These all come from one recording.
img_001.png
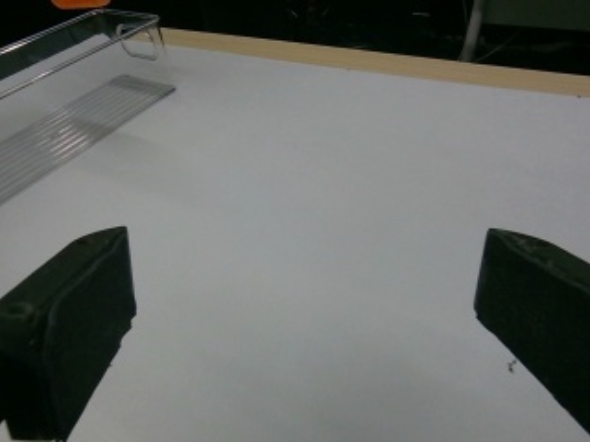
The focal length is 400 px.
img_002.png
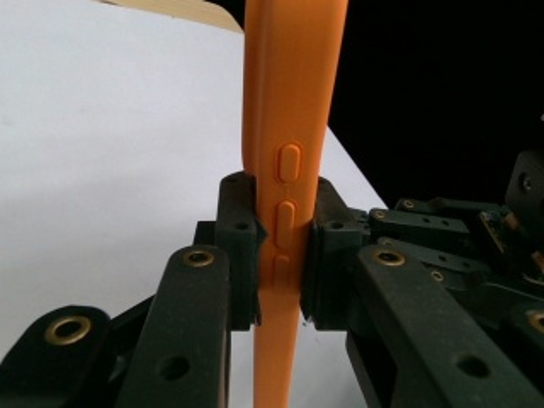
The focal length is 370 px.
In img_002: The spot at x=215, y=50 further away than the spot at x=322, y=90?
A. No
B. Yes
B. Yes
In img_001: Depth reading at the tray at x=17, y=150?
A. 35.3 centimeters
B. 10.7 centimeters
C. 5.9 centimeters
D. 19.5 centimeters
A. 35.3 centimeters
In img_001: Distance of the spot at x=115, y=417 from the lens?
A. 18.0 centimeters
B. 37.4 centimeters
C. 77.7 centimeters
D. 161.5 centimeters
A. 18.0 centimeters
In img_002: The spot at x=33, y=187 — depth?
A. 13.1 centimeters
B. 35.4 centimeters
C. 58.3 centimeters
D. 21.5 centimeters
D. 21.5 centimeters
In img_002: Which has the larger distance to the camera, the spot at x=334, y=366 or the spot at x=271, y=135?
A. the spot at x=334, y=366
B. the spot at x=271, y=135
A. the spot at x=334, y=366
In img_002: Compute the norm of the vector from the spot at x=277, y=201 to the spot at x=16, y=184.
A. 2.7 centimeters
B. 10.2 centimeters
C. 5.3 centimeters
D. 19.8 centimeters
D. 19.8 centimeters
